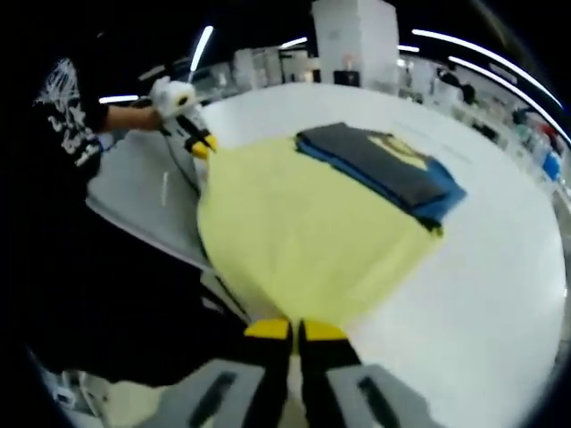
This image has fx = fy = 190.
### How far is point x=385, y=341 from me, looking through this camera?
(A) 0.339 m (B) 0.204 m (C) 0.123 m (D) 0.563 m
C

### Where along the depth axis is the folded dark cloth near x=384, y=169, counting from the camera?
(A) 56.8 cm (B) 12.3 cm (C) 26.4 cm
C

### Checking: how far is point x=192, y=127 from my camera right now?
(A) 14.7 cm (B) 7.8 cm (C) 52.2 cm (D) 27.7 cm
D

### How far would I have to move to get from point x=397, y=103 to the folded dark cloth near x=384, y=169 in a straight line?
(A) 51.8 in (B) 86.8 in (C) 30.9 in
C

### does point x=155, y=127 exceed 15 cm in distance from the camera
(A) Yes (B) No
A

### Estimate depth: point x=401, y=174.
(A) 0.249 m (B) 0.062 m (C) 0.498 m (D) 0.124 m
A

